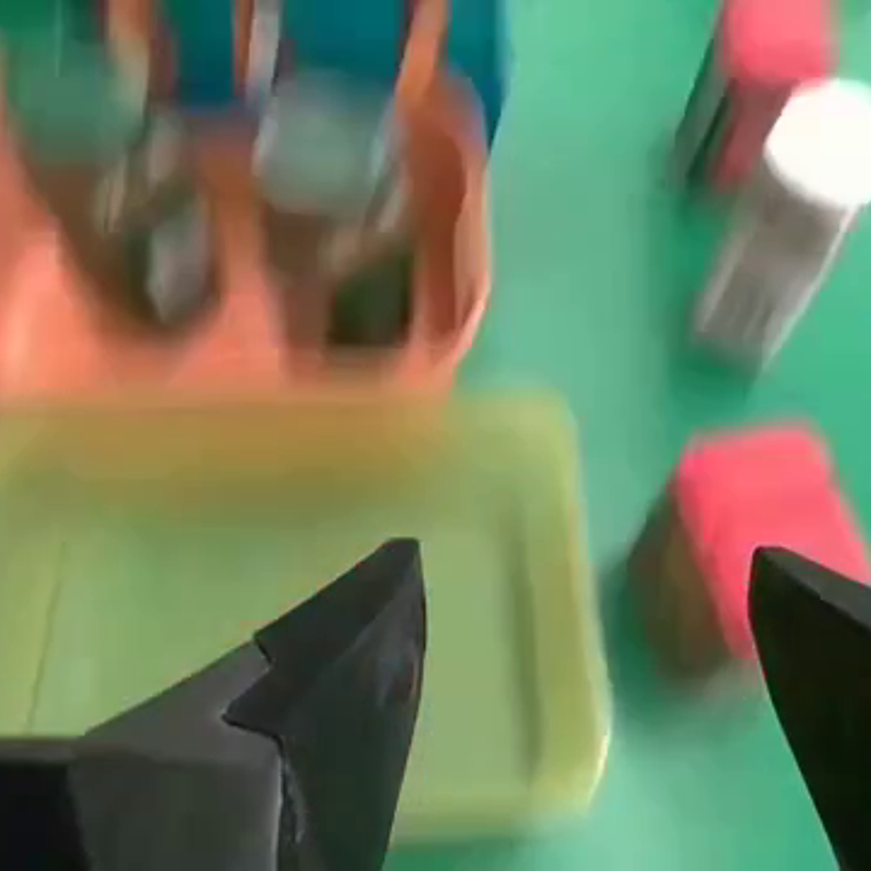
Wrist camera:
### Suppose someone nudged the white-lidded jar farther from the gripper. In the camera's view, would it shift right or left?
right

### To tap the white-lidded jar on the edge farthest from the gripper, which edge should the gripper aim for, left or right as seen by the camera?
right

